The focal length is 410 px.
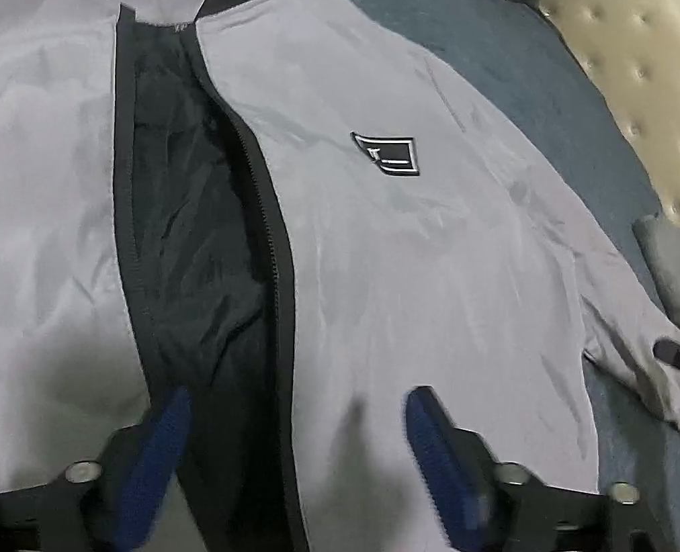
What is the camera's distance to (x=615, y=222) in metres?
0.50

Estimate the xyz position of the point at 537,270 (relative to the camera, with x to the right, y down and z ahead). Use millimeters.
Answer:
(133, -3, 256)

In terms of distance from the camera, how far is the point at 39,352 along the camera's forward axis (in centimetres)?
10.2

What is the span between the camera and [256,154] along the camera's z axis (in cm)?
17.7

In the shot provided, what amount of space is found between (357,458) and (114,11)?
0.869 ft

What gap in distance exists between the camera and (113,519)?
59mm

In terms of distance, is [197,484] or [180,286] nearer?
[197,484]

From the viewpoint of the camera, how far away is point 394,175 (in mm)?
228

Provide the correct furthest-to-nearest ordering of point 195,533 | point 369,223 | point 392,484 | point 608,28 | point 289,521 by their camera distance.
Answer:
point 608,28 → point 369,223 → point 392,484 → point 289,521 → point 195,533

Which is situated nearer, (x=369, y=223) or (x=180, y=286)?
(x=180, y=286)

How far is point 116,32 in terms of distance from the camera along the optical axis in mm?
158

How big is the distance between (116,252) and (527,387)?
0.743 ft

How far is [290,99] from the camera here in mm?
215

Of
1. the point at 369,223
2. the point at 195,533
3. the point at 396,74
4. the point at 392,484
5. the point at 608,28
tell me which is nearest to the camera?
the point at 195,533

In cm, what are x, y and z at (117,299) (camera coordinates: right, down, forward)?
(-7.7, 0.8, 12.9)

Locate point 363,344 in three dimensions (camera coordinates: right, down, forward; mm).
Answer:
(10, 30, 177)

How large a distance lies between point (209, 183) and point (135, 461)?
12.7 centimetres

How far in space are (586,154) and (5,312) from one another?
0.70 m

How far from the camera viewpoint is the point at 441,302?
8.21 inches

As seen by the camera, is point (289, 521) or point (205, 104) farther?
point (205, 104)

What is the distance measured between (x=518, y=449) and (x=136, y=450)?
0.20 m

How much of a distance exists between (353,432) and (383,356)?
0.04 m

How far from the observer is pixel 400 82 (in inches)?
10.82
